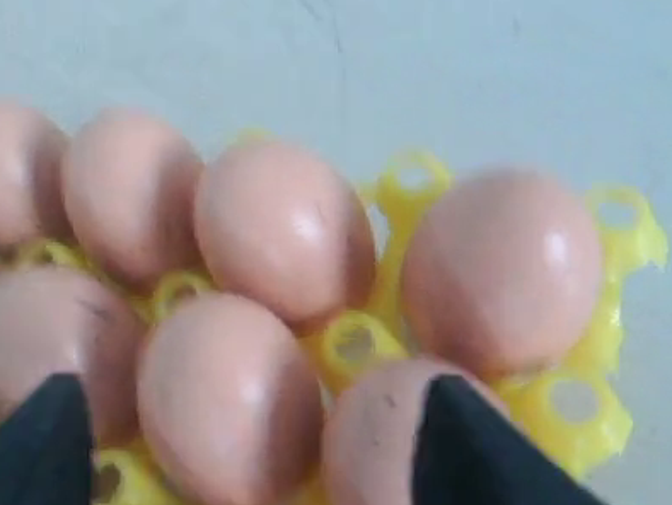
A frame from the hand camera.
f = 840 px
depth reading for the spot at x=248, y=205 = 8 inches.
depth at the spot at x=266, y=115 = 12 inches.
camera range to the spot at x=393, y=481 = 6 inches.
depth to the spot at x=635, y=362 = 9 inches.
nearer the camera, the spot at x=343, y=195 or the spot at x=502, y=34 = The spot at x=343, y=195.
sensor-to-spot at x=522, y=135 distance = 11 inches.
